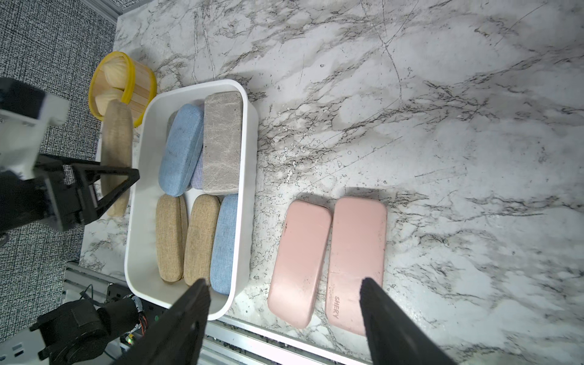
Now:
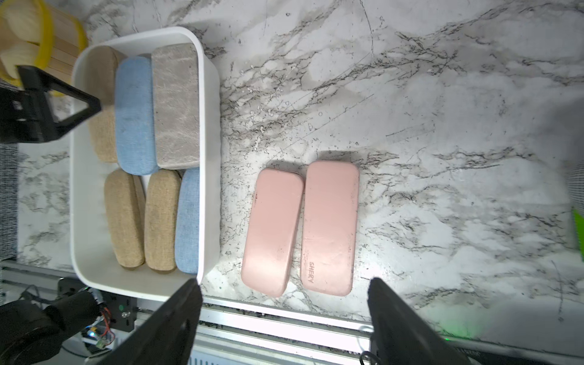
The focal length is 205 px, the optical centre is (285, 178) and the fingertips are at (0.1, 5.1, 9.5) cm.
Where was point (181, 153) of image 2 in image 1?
[223, 181]
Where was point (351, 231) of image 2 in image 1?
[378, 270]
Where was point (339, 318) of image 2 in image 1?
[364, 362]
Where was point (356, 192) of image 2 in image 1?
[383, 230]
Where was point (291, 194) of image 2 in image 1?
[319, 226]
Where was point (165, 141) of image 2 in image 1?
[211, 171]
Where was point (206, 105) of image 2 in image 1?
[247, 142]
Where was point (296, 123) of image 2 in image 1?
[326, 160]
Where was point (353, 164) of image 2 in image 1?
[381, 202]
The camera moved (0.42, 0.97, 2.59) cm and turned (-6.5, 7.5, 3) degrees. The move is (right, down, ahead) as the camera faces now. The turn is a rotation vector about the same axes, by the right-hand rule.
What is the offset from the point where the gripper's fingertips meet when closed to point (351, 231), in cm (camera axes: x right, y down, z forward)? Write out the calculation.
Same point in image 1: (378, 270)
Lens distortion: small
Without the rotation = (378, 270) rotated by (6.5, -7.5, -3) degrees = (348, 236)
Parallax in y = 236 - 231 = 5 px, too small to triangulate
Depth by eye ≈ 26.1 cm
Right of the camera ≈ 8.5 cm
Down from the camera ≈ 6.4 cm
Offset = (right, down, depth) - fingertips = (8.5, 6.4, 26.1) - (0.1, 5.1, 9.5) = (8.4, 1.3, 16.6) cm
Between the fingers? no
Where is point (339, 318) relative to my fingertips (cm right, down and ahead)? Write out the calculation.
Same point in image 1: (364, 362)
Lens distortion: small
Without the rotation = (364, 362) rotated by (6.5, -7.5, -3) degrees = (337, 315)
Parallax in y = 315 - 318 = -3 px, too small to triangulate
Depth by eye ≈ 29.5 cm
Right of the camera ≈ 7.9 cm
Down from the camera ≈ 18.9 cm
Offset = (right, down, depth) - fingertips = (7.9, 18.9, 29.5) - (0.1, 5.1, 9.5) = (7.8, 13.8, 20.0) cm
Between the fingers? no
